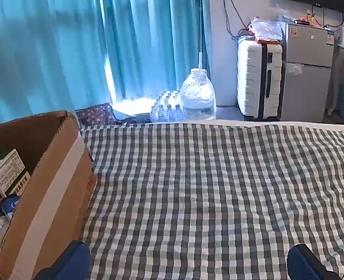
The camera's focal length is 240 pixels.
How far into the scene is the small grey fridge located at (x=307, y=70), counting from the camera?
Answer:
148.6 cm.
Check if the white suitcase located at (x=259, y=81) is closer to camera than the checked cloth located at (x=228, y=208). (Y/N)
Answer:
N.
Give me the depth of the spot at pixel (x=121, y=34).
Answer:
195.6 cm.
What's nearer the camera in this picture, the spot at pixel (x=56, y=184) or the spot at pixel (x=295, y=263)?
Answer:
The spot at pixel (x=295, y=263).
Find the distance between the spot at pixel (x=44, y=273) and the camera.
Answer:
7.0 cm.
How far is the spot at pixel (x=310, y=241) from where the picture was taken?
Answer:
26.6 cm.
